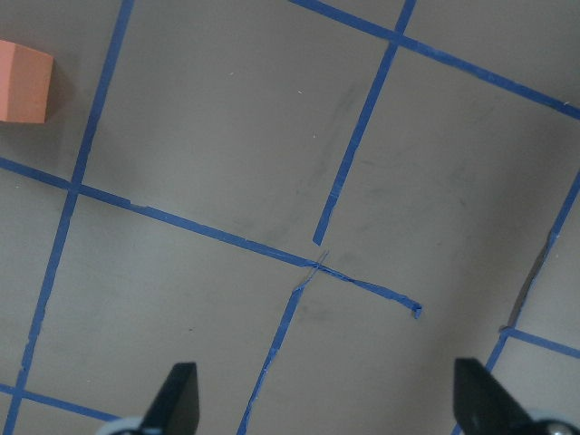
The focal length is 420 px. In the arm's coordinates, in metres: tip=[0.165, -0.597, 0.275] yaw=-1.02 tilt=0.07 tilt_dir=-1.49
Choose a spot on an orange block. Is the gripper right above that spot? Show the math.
Orange block: pixel (24, 67)
Going straight down, the gripper lands at: (288, 239)
Gap right in the image ≈ -0.218 m
Gap up in the image ≈ 0.162 m
Image right, in the arm's axes = (cos(yaw), sin(yaw)) = (cos(-1.02), sin(-1.02)) = (0.523, -0.852)
Image up, in the arm's axes = (-sin(yaw), cos(yaw)) = (0.852, 0.523)
Move = gap right × image right + gap up × image up = -0.218 × (0.523, -0.852) + 0.162 × (0.852, 0.523) = (0.024, 0.270) m
New position = tip + move = (0.165, -0.597) + (0.024, 0.270) = (0.189, -0.327) m
Distance to move = √(0.024² + 0.270²) = 0.271 m
Lined up (within 0.02 m)? 0.271 ≥ 0.02, so no
